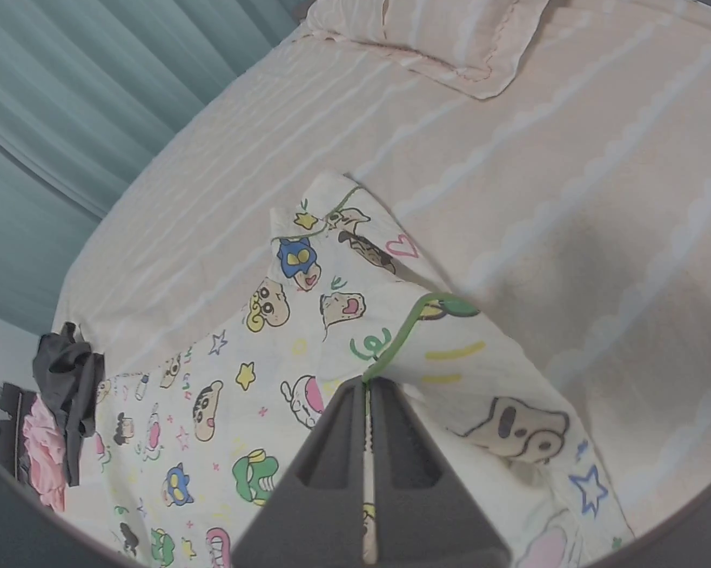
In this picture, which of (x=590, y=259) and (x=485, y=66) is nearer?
(x=590, y=259)

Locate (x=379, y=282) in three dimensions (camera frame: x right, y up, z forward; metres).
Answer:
(0.014, 0.001, 0.162)

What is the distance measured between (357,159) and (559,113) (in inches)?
7.78

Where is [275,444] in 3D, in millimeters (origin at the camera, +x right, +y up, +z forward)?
(-56, -116, 188)

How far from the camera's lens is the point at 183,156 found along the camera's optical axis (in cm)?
61.7

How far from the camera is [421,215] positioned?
0.205 m

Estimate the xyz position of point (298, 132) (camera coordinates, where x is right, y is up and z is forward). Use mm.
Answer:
(-81, 209, 348)

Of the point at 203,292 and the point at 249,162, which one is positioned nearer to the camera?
the point at 203,292

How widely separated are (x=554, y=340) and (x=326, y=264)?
0.159 metres

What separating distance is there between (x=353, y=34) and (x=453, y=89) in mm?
288

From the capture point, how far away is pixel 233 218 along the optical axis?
336 millimetres

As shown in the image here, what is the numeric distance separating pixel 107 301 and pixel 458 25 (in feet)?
2.544

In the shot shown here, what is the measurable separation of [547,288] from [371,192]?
0.523 feet

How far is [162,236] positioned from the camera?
1.454 ft

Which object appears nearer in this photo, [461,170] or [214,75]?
[461,170]

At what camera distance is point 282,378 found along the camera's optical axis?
0.208m

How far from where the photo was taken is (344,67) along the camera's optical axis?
368mm

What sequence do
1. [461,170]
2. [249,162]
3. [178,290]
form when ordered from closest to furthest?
1. [461,170]
2. [178,290]
3. [249,162]

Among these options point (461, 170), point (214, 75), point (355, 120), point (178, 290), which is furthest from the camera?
point (214, 75)

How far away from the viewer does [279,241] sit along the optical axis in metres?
0.238

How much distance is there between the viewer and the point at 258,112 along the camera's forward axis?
466 mm

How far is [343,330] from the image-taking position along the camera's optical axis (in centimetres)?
15.7

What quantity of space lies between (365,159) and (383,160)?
0.022 meters
